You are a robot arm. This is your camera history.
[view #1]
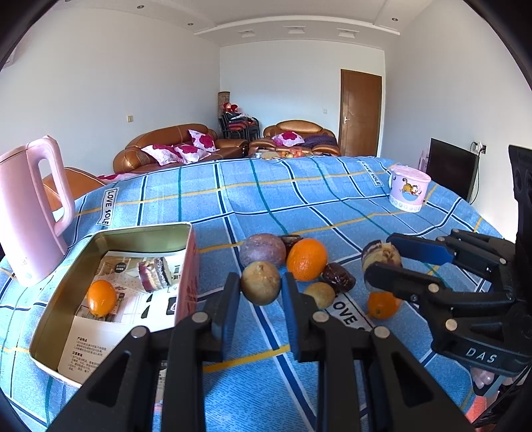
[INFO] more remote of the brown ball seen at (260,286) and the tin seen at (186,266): tin
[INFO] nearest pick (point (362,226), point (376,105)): point (362,226)
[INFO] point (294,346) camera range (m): 0.072
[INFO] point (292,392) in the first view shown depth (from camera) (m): 0.109
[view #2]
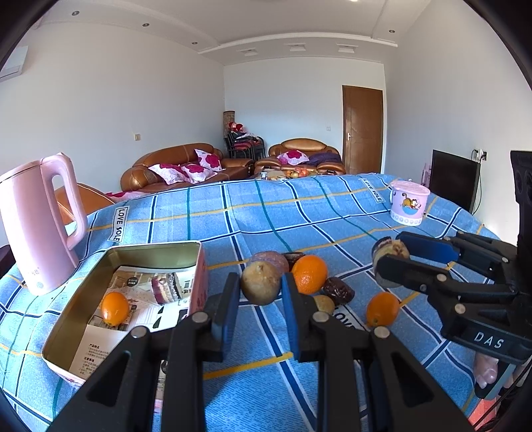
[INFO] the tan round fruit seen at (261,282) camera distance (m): 0.111
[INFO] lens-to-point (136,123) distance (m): 2.056
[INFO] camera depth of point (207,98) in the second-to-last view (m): 3.320
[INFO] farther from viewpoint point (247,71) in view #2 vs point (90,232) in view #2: point (247,71) in view #2
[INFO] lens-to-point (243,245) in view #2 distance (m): 0.317
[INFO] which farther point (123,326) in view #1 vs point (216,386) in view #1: point (123,326) in view #1
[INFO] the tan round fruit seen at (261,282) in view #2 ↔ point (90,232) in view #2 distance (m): 0.418
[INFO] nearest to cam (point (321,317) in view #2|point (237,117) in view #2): point (321,317) in view #2
